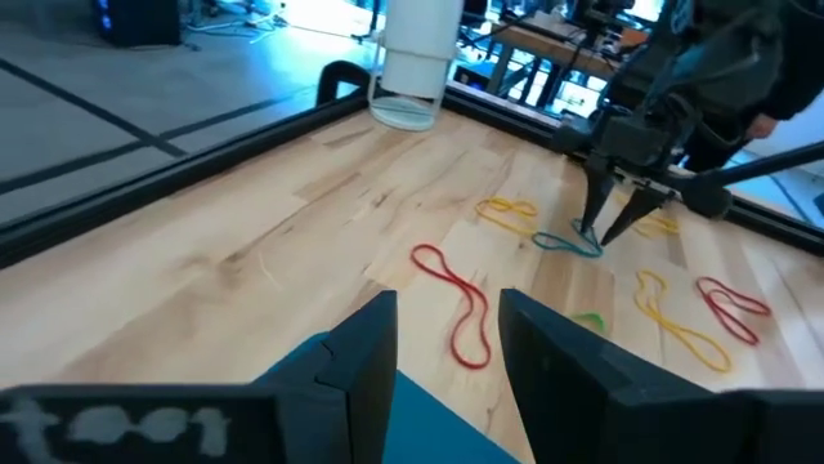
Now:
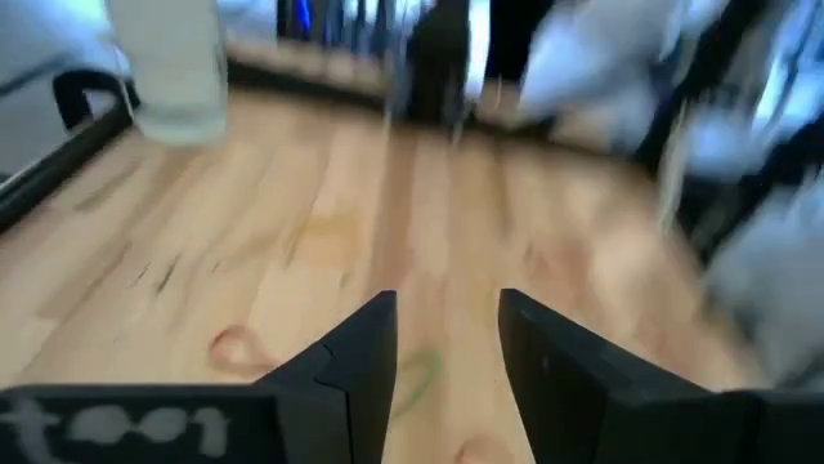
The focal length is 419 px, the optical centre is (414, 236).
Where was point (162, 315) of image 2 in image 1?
[377, 221]
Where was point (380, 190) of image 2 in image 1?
[556, 194]
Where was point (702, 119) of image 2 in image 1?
out of view
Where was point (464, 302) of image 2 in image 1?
[632, 293]
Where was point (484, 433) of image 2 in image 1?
hidden
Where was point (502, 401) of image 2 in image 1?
hidden
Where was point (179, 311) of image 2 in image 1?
[389, 222]
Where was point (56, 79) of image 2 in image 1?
[325, 67]
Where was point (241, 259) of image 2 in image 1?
[437, 206]
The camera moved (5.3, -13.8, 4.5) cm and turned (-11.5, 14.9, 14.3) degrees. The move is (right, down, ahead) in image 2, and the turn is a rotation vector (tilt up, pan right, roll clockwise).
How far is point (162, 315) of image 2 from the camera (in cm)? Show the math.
Match in image 1: (377, 221)
Lens distortion: small
Without the rotation = (377, 221) rotated by (11.5, -14.9, -14.3) degrees = (246, 157)
Parallax in y = 157 - 315 = -158 px
Pixels from centre = 157 - 236 = -79 px
Depth = (focal length · move down - pixels from centre · move ahead) / parallax = (419 · (-13.8) - (-79) · 4.5) / (-158) = (-5782.2 - (-355.5)) / (-158) = -5426.7 / (-158) = 34.3 cm
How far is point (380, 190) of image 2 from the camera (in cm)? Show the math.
Match in image 1: (556, 194)
Lens distortion: small
Without the rotation = (556, 194) rotated by (11.5, -14.9, -14.3) degrees = (422, 90)
Parallax in y = 90 - 190 = -100 px
Pixels from centre = 90 - 236 = -146 px
Depth = (focal length · move down - pixels from centre · move ahead) / parallax = (419 · (-13.8) - (-146) · 4.5) / (-100) = (-5782.2 - (-657)) / (-100) = -5125.2 / (-100) = 51.3 cm
